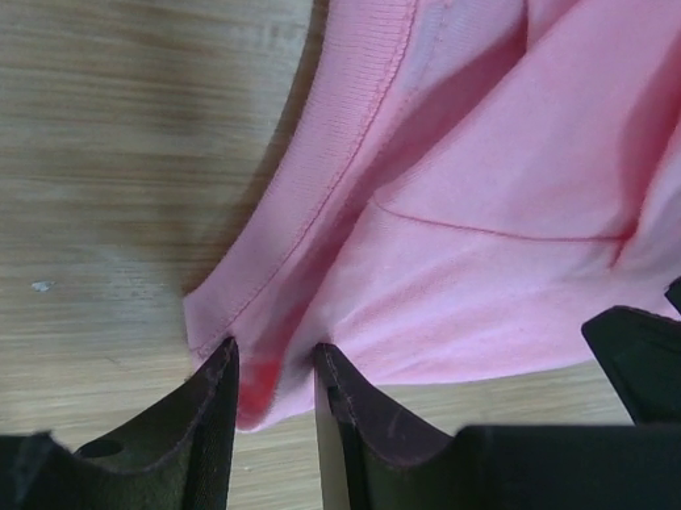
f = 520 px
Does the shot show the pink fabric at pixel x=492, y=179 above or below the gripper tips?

In the shot, the pink fabric at pixel x=492, y=179 is above the gripper tips.

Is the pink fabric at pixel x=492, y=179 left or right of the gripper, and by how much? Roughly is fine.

0.05 m right, approximately.

